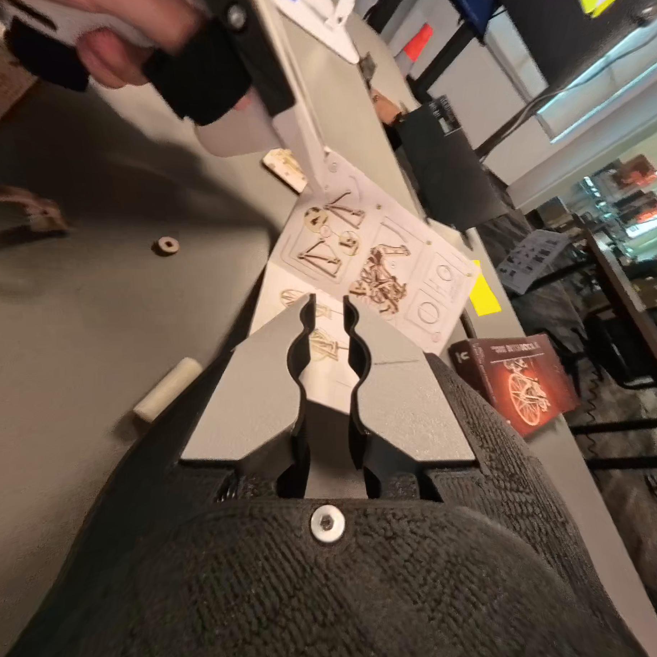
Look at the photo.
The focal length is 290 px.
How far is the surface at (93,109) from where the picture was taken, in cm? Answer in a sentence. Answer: The surface at (93,109) lies at roughly 15.3cm from the camera.
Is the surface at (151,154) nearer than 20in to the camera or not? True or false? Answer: True
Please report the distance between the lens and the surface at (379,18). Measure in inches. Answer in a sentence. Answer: The surface at (379,18) is at a depth of 49.1in.
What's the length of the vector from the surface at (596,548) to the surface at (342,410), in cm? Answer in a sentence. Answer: A string stretched from the surface at (596,548) to the surface at (342,410) would measure 34.3cm.
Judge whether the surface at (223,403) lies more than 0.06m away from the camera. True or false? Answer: True
